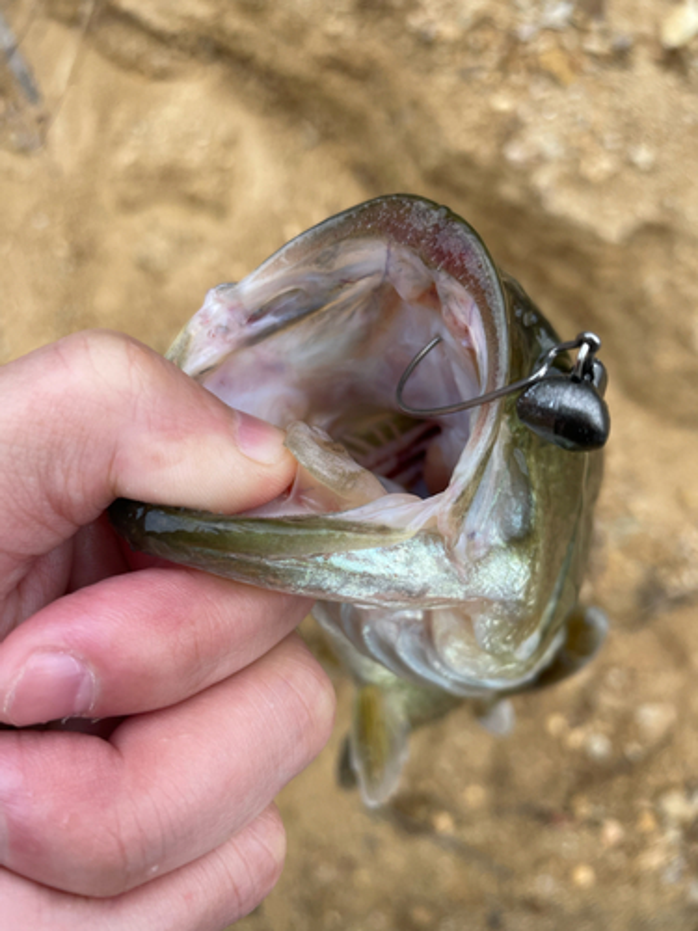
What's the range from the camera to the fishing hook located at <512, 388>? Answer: The camera is 16.3cm from the fishing hook located at <512, 388>.
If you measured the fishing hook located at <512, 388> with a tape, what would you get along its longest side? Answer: My estimate is 3.4cm.
